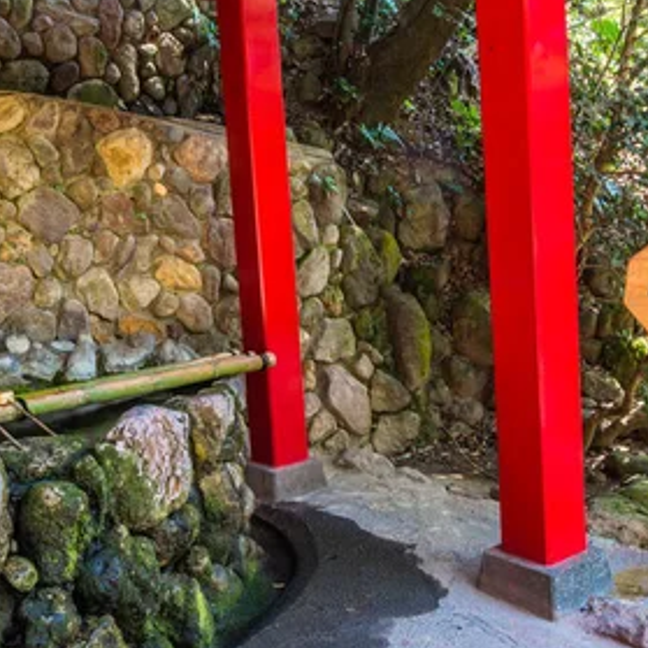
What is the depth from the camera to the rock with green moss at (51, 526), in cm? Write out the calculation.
Edges: (55, 480), (55, 584)
Real size across the view ≈ 35.1 cm
Size in the image = 584 − 480 = 104 px
Focal length ≈ 940 px
Distance from the camera = focal length × real size / size in the image = 940 × 35.1 / 104 = 317.2 cm
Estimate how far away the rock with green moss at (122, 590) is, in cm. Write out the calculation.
Edges: (124, 526), (124, 630)
Real size across the view ≈ 35.9 cm
Size in the image = 630 − 526 = 104 px
Distance from the camera = focal length × real size / size in the image = 940 × 35.9 / 104 = 324.5 cm
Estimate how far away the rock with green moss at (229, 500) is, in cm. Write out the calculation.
Edges: (236, 462), (236, 531)
Real size across the view ≈ 28.4 cm
Size in the image = 531 − 462 = 69 px
Distance from the camera = focal length × real size / size in the image = 940 × 28.4 / 69 = 386.9 cm
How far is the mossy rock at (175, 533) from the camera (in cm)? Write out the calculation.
Edges: (155, 553), (201, 516)
Real size across the view ≈ 22.7 cm
Size in the image = √((201 − 155)² + (553 − 516)²) = 59 px
Distance from the camera = focal length × real size / size in the image = 940 × 22.7 / 59 = 361.7 cm
